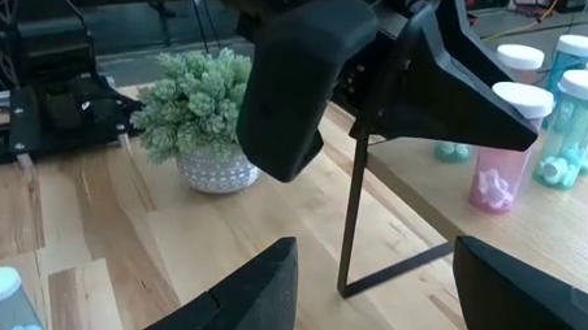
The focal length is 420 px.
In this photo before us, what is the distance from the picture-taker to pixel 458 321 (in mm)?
320

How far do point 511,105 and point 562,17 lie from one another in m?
5.528

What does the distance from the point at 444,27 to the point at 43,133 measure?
1.661 ft

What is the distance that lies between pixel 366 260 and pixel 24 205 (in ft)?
1.156

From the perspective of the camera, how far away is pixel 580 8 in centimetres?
462.8

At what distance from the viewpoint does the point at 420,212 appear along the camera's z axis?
22.1 cm

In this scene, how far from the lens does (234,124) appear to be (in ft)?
1.329

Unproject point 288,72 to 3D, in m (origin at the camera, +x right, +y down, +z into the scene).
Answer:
(-0.001, -0.029, 0.135)

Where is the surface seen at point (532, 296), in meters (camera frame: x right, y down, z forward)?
(0.040, 0.022, 0.066)

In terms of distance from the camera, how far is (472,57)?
8.28 inches

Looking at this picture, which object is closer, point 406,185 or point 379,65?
point 379,65

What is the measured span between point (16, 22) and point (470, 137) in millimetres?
470

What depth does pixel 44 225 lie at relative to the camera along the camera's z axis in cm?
43.4

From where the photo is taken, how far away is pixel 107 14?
3450 mm

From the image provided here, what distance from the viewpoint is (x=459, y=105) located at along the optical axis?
0.562 ft

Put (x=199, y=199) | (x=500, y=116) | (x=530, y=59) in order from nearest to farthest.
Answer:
(x=500, y=116) < (x=530, y=59) < (x=199, y=199)

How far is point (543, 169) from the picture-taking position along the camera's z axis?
8.92 inches

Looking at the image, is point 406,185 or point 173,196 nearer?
point 406,185

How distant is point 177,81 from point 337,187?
201 mm

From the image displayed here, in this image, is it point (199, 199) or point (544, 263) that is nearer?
point (544, 263)

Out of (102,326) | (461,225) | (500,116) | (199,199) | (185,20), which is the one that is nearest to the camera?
(500,116)

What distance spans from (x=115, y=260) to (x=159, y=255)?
37mm

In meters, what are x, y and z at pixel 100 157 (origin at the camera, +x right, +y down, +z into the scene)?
(-0.232, -0.008, 0.541)
